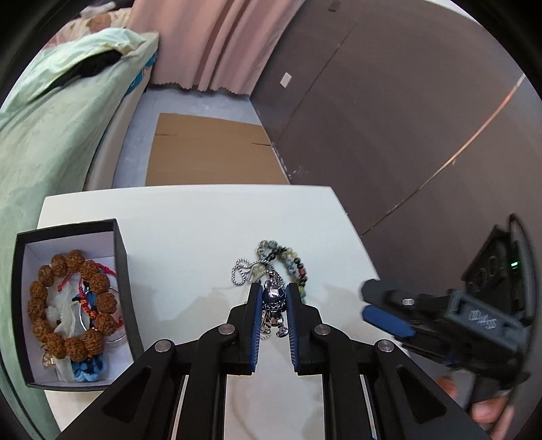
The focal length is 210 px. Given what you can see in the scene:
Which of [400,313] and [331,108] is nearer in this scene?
[400,313]

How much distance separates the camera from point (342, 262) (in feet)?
0.907

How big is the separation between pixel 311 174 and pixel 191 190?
76.4 cm

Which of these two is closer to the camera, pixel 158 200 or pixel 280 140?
pixel 158 200

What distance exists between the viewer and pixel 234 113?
1234 millimetres

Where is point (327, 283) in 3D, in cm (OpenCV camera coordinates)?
(6.8, 5.9, 24.8)

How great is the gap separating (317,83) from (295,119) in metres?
0.240

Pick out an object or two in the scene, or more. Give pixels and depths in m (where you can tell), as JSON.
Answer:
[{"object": "brown bead bracelet", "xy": [71, 305]}, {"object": "open black box", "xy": [122, 271], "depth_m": 0.124}, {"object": "silver figurine pendant", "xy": [275, 306], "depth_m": 0.112}, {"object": "white table", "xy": [190, 216], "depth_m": 0.215}]

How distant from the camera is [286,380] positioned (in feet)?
0.547

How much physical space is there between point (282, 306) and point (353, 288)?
183mm

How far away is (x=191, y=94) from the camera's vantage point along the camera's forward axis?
46.22 inches

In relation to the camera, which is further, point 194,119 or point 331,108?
point 194,119

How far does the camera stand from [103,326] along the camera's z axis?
0.102 metres

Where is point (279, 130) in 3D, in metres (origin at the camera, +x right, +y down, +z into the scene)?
(0.044, -0.609, 1.104)

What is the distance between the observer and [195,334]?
159 millimetres

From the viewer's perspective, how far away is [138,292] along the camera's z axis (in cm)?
15.3

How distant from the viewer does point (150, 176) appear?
724 mm

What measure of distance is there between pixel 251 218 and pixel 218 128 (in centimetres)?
105.7
